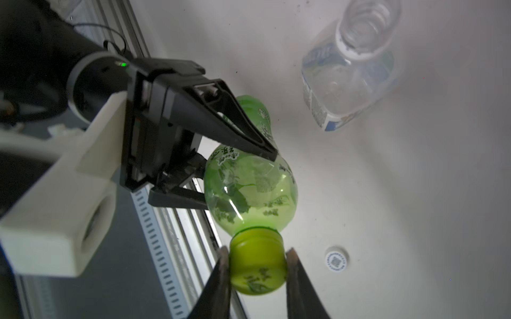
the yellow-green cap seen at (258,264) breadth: 0.03 m
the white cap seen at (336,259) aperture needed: 0.03 m
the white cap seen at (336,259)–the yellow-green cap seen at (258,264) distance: 0.24 m
